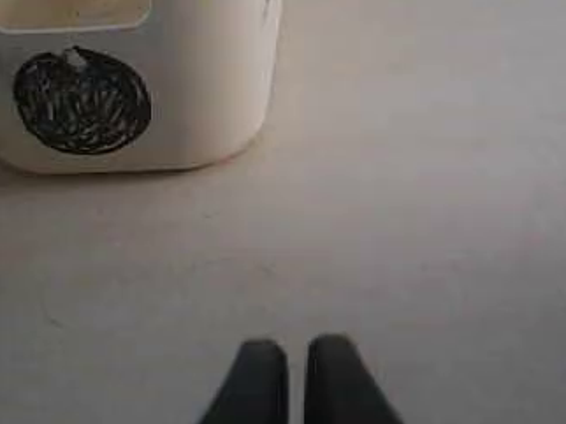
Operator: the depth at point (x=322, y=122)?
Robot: Somewhere near 49.5 cm.
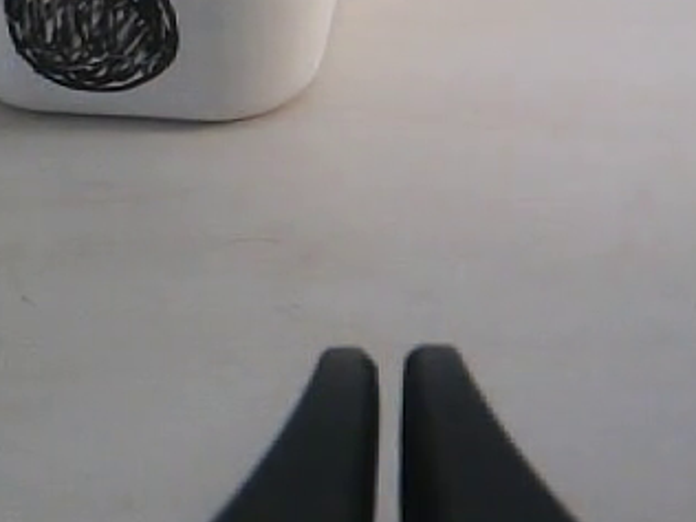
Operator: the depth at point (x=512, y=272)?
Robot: Somewhere near 39.7 cm.
